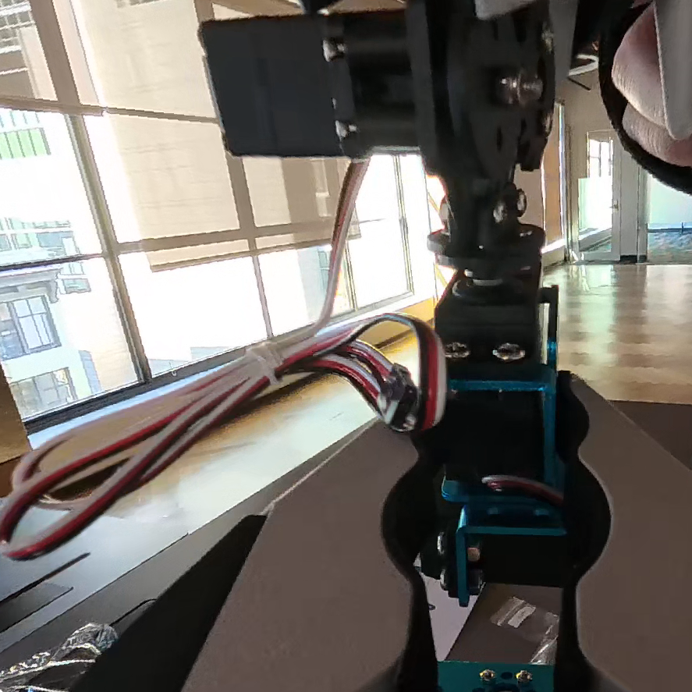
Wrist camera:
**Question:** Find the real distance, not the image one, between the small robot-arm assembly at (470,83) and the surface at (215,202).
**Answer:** about 515.1 cm

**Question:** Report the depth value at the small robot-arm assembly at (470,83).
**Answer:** about 9.3 cm

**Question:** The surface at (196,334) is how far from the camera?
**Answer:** about 494.0 cm

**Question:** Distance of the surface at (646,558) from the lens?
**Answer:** about 7.4 cm

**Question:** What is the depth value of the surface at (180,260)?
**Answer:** about 483.4 cm

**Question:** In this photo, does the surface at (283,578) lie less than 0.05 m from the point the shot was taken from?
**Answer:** no

